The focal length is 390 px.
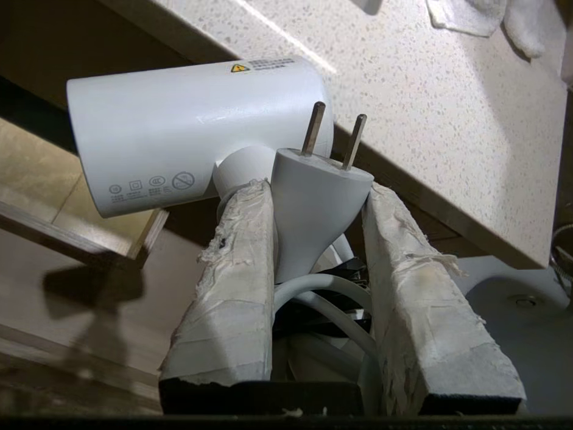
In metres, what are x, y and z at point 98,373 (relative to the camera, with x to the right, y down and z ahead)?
(-0.311, 0.263, 0.642)

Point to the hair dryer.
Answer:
(192, 131)

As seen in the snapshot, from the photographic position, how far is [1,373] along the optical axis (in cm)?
49.6

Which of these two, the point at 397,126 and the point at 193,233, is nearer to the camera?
the point at 397,126

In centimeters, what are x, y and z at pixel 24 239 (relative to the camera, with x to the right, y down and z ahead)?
(-42.8, 4.0, 63.3)

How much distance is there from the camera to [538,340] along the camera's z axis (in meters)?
0.76

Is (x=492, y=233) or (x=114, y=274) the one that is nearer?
(x=492, y=233)

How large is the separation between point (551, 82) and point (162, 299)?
0.66 metres

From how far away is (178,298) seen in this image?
72.8 cm

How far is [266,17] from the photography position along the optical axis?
26.4cm

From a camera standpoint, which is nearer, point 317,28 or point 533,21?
point 317,28

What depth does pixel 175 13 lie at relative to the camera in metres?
0.24

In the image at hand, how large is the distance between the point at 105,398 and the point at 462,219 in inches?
21.42

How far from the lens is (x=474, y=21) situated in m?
0.36

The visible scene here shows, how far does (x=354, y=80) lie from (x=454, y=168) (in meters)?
0.12

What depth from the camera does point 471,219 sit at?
33.9 cm

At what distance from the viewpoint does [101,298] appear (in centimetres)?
67.0

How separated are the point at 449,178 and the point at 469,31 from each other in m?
0.14
